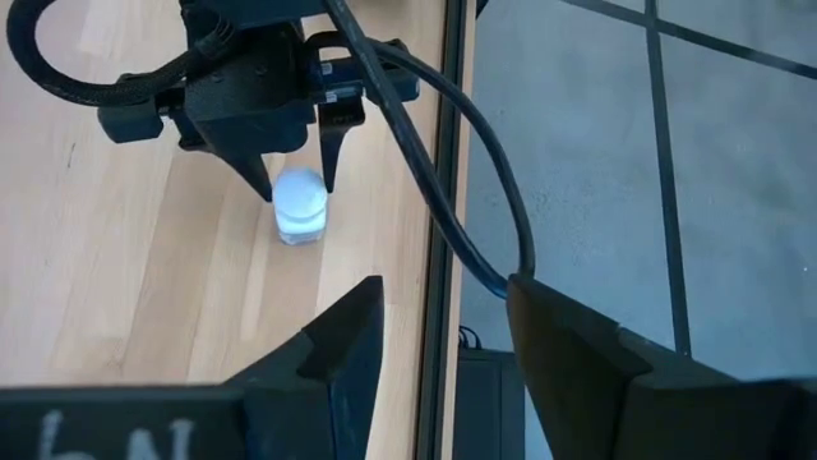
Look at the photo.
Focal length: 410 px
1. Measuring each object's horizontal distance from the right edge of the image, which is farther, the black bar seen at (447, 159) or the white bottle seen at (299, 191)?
the white bottle
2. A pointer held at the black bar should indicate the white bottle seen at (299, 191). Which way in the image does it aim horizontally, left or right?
left
